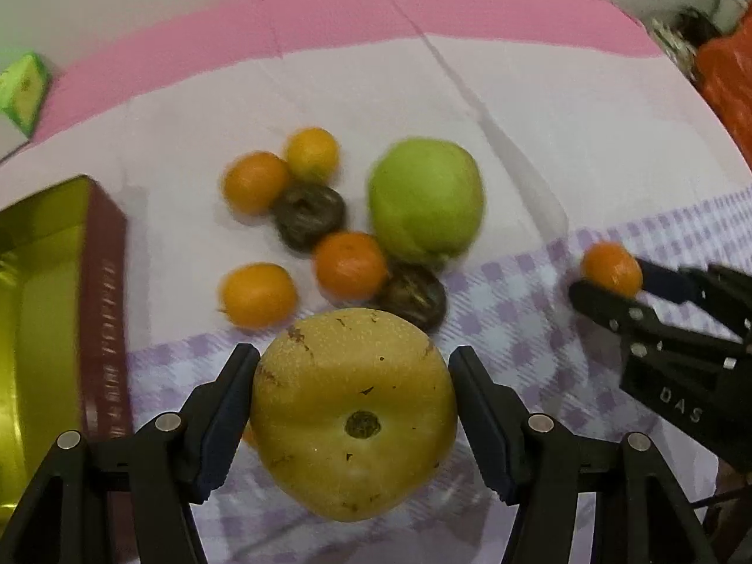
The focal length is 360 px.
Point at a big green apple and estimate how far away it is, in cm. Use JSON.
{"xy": [425, 202], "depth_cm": 16.7}
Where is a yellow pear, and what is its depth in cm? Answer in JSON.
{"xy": [355, 417], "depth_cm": 9.1}
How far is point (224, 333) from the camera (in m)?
0.19
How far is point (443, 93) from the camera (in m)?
0.28
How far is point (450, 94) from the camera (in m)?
0.28
